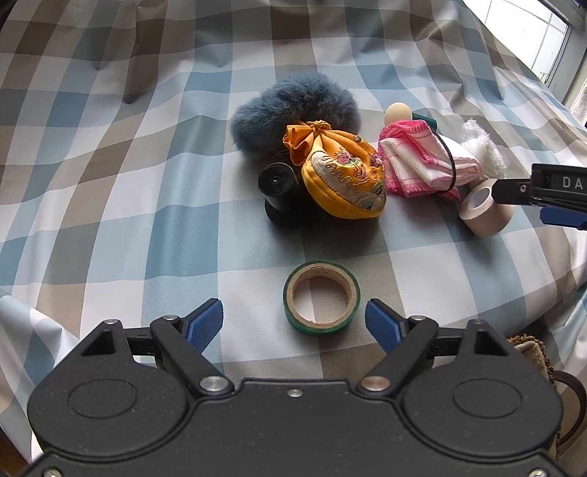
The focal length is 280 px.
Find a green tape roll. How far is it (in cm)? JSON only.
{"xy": [308, 270], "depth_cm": 17.5}
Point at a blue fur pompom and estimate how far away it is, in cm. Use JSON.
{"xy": [304, 98], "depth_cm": 18.7}
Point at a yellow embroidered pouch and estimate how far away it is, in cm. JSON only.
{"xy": [343, 176], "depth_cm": 16.5}
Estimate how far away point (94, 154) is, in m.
0.268
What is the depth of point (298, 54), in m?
0.352
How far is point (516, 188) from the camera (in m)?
0.139
